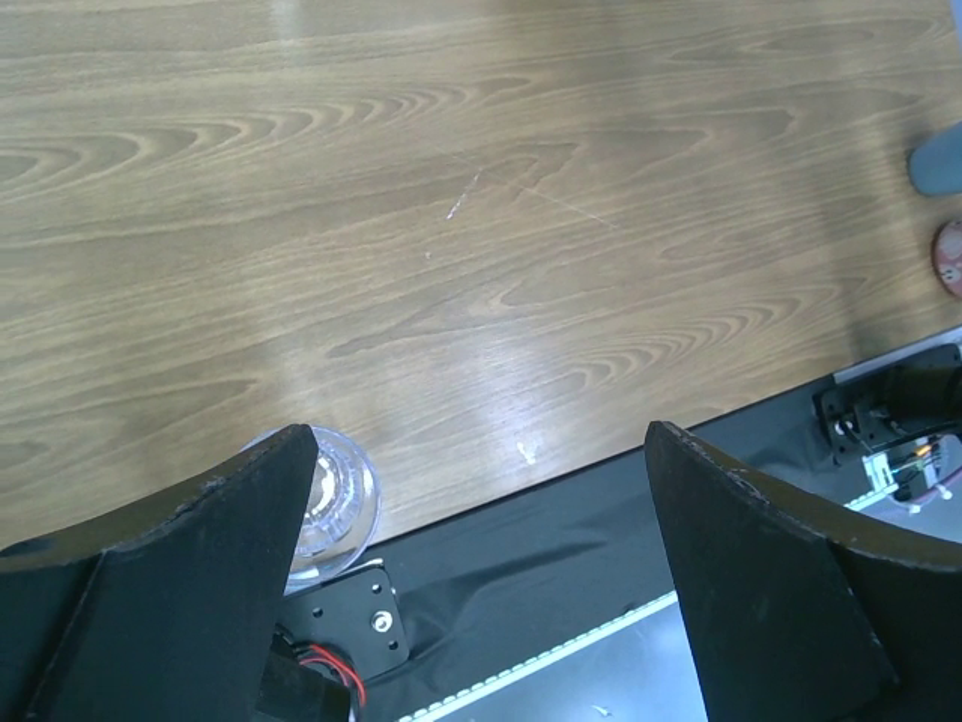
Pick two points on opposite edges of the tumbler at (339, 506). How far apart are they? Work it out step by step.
Actual span: about 9.4 cm
Endpoints: (328, 578), (350, 440)
Span in the image = sqrt((350 - 328)^2 + (578 - 440)^2) = 140 px
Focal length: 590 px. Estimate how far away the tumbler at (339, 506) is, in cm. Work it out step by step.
Distance = focal length * actual span / span in the image = 590 * 9.4 / 140 = 39.6 cm
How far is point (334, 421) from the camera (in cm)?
40.6
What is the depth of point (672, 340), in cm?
50.2
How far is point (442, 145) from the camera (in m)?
0.445
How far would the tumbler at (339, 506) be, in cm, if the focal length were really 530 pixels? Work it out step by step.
Distance = focal length * actual span / span in the image = 530 * 9.4 / 140 = 35.6 cm
